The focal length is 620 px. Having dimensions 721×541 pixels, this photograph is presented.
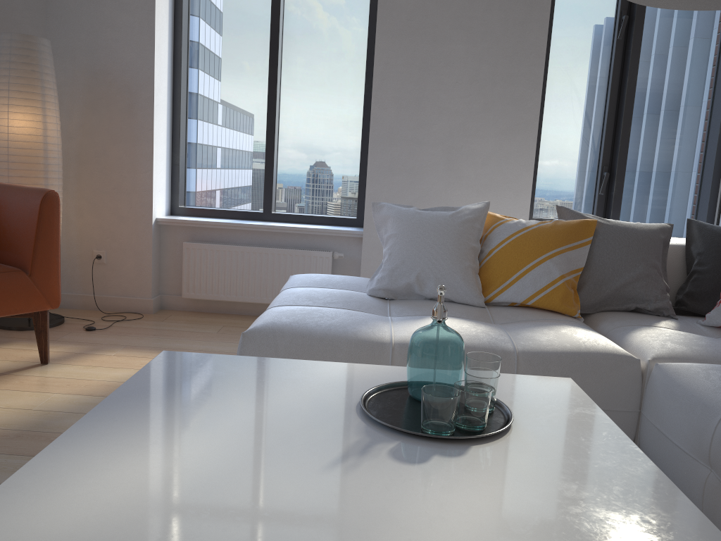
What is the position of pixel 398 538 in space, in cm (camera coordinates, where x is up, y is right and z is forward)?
(-37, 5, 87)

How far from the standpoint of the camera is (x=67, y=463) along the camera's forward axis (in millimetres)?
1020

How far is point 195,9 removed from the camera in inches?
162

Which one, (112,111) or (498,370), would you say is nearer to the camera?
(498,370)

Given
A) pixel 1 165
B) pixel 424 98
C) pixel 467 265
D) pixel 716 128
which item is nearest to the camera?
pixel 467 265

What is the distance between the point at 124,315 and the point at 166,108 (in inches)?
52.4

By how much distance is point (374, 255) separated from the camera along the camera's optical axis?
3.85 meters

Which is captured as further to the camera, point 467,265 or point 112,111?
point 112,111

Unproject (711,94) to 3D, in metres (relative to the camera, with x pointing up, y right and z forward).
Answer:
(1.16, 2.31, 4.11)

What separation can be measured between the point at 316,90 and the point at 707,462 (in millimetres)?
3268

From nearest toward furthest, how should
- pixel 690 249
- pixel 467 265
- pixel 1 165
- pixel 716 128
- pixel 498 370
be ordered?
pixel 498 370, pixel 467 265, pixel 690 249, pixel 1 165, pixel 716 128

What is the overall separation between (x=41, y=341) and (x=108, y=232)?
119 cm

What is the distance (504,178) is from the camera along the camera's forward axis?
12.3ft

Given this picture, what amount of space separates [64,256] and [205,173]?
3.41ft

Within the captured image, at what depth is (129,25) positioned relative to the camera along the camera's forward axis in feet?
12.1

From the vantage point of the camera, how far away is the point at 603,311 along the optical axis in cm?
267

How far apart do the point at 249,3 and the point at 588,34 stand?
2.22 m

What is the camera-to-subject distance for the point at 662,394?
192cm

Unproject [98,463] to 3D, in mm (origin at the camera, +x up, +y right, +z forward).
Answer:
(-317, -432, 1029)

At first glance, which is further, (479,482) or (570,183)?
(570,183)

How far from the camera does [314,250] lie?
3923 millimetres

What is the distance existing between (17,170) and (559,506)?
3.21 metres

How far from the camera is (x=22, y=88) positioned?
321 cm
